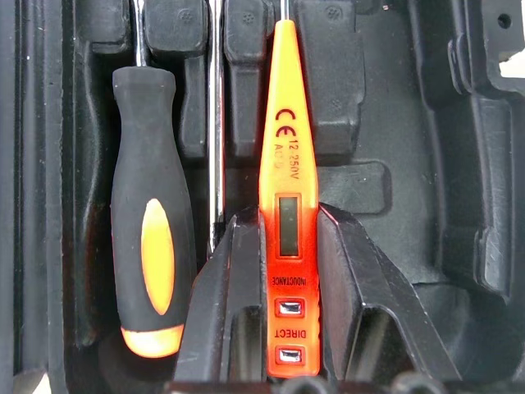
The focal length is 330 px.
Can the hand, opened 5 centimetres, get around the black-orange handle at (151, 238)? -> Yes.
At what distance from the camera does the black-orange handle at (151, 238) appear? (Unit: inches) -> 3 inches.
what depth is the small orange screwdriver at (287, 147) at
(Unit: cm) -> 9 centimetres.
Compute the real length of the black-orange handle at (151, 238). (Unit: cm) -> 8 centimetres.
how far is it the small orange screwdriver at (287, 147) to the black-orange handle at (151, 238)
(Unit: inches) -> 2 inches.
